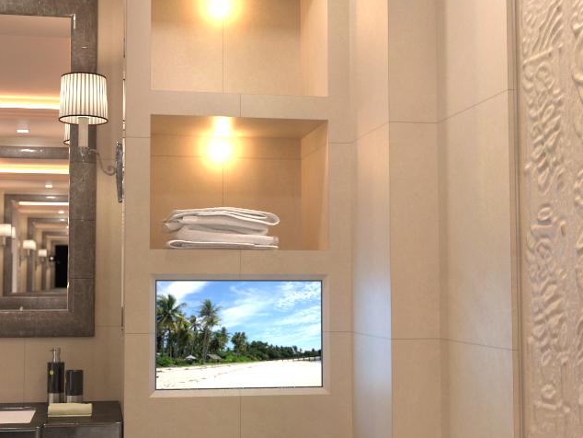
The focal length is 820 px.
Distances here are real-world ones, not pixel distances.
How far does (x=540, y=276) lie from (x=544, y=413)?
32 cm

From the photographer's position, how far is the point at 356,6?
2776 mm

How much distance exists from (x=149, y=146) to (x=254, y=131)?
0.47 metres

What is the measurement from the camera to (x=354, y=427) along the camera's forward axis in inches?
107

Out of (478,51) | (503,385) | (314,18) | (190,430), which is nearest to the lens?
(503,385)

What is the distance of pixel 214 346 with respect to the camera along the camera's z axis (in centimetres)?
267

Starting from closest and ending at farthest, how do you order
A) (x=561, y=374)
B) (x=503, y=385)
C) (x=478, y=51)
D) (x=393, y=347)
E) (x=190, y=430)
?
(x=561, y=374), (x=503, y=385), (x=478, y=51), (x=393, y=347), (x=190, y=430)

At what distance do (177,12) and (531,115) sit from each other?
5.15ft

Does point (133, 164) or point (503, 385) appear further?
point (133, 164)

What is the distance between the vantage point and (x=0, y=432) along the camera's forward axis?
2421 millimetres

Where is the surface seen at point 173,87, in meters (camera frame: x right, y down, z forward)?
(-0.45, -0.49, 3.07)

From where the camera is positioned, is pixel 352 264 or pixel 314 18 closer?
pixel 352 264

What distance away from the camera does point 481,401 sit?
2178 millimetres

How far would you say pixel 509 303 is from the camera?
2.05 metres

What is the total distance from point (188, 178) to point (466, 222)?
1169mm

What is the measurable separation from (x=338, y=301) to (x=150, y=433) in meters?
0.76

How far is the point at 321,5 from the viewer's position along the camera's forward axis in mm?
2915

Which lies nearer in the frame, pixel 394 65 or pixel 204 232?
pixel 394 65

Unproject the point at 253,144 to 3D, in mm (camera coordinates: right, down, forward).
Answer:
(-147, -282, 3123)

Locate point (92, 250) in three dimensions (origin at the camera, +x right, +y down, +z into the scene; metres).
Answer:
(-0.75, 0.12, 3.03)

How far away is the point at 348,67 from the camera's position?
2836mm

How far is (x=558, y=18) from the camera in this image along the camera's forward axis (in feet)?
6.28

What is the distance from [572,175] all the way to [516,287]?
332mm
